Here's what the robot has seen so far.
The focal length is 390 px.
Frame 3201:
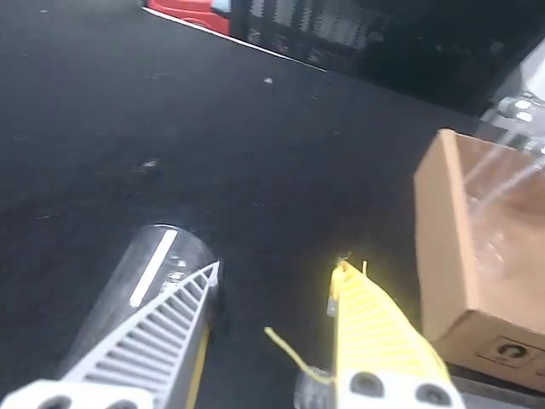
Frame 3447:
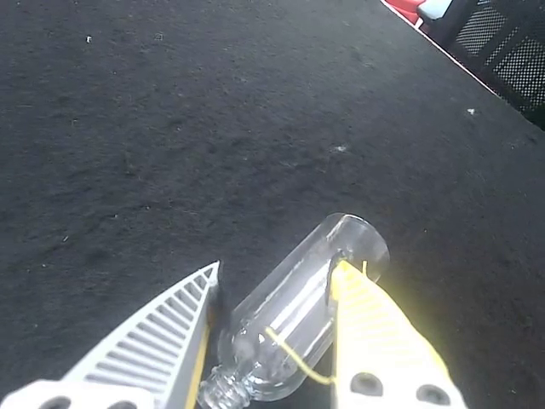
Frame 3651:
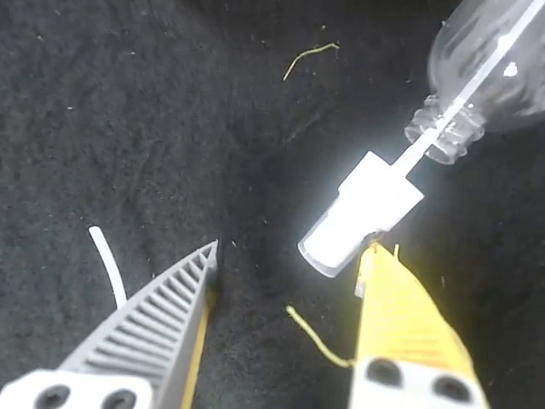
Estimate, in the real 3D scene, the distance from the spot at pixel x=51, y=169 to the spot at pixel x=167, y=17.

roughly 71 mm

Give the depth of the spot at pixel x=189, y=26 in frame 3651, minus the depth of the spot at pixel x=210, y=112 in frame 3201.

-169 mm

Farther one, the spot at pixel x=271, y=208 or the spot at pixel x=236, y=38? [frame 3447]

the spot at pixel x=236, y=38

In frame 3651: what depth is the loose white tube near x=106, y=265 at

roughly 149 mm

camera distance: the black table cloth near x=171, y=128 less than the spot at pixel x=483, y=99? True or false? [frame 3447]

true

